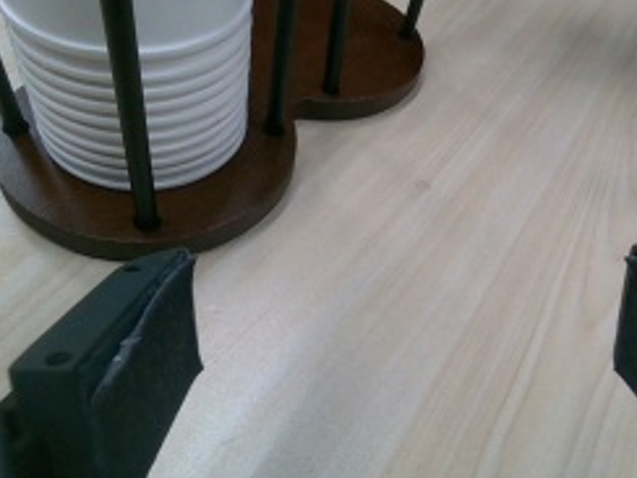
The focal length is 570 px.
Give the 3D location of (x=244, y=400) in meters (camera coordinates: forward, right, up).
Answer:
(0.164, -0.021, -0.046)

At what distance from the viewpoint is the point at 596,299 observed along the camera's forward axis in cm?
20.2

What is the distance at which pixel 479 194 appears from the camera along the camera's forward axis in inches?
9.08

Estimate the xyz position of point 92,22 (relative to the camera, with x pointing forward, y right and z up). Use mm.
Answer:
(148, -57, 55)

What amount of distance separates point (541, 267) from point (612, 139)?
0.102m

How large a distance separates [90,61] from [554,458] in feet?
0.568

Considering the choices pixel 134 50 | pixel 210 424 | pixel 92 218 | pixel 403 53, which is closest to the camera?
pixel 134 50

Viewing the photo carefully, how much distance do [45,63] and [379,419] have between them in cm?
13.7

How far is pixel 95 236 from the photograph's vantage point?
0.592ft

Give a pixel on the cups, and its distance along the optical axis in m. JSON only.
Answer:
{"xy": [194, 90], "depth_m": 0.170}

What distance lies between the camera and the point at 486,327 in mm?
189

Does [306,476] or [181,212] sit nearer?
[306,476]

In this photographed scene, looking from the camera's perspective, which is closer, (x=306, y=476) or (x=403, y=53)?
(x=306, y=476)

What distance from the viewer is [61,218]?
18.3 cm

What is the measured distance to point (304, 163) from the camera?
22.9 cm

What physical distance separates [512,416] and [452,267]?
0.057m

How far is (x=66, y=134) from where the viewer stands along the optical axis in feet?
0.581

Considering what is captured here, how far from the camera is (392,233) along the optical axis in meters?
0.211
